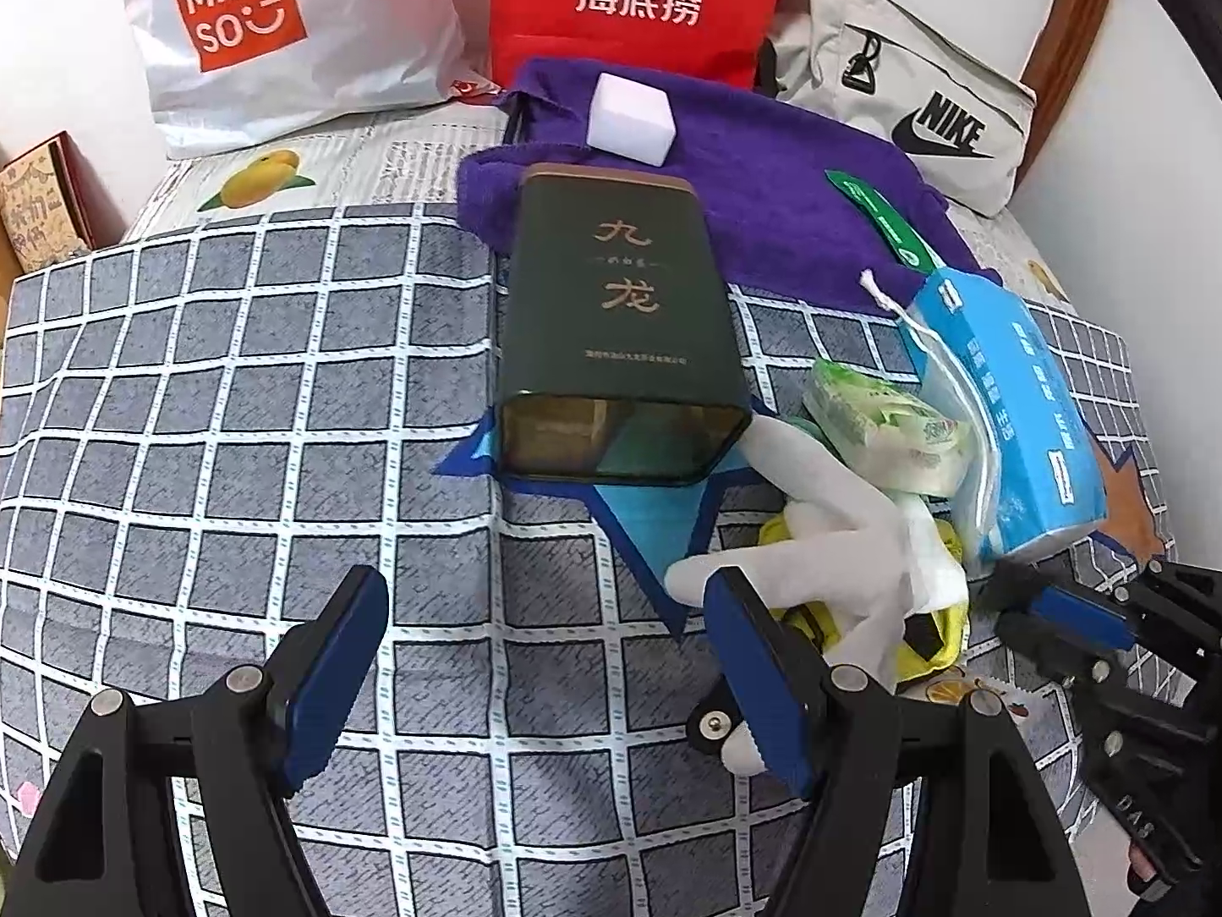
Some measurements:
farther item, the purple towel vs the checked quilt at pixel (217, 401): The purple towel
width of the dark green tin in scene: 8 centimetres
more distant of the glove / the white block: The white block
